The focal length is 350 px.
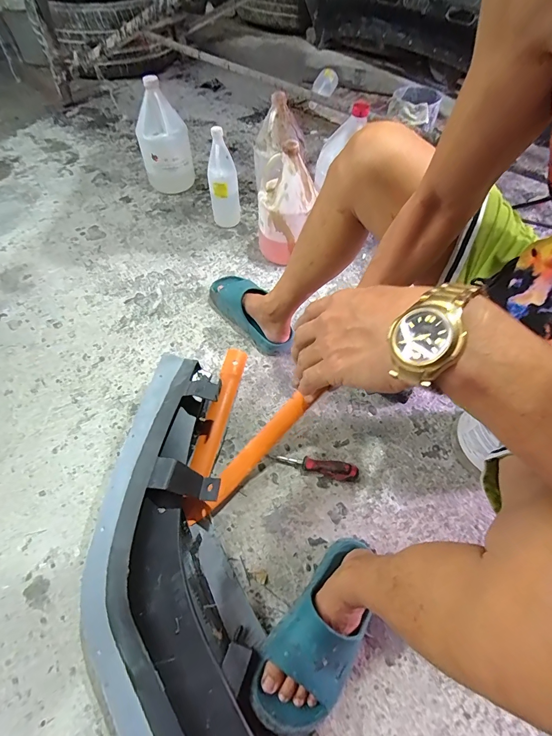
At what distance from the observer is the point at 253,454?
2.042 feet

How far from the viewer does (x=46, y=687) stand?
505mm

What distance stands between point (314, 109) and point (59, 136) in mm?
1013

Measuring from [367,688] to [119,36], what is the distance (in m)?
1.718

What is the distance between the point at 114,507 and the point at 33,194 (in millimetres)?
1154

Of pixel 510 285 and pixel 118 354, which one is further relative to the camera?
pixel 118 354

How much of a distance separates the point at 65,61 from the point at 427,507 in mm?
1973

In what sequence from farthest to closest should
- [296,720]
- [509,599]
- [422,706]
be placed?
[422,706]
[296,720]
[509,599]

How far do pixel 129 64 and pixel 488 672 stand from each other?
2.266m

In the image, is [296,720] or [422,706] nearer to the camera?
[296,720]

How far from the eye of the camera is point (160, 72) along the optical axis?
168.8cm

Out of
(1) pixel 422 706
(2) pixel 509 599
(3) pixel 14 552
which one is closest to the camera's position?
(2) pixel 509 599

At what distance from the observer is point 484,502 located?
2.146 ft

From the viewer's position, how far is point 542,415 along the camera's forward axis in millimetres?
163

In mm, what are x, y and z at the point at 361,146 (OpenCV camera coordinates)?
(112, -291, 455)

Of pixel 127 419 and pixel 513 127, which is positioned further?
pixel 127 419

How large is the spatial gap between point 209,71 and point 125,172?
0.862 m

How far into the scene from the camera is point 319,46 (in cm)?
191.1

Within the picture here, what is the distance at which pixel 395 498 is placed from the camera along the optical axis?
65.6cm

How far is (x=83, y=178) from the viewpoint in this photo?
1.212m

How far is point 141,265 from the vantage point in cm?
98.6

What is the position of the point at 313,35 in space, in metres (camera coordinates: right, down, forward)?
(0.210, -1.874, 1.951)

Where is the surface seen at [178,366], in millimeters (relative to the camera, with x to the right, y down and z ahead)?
(-181, -2, 647)
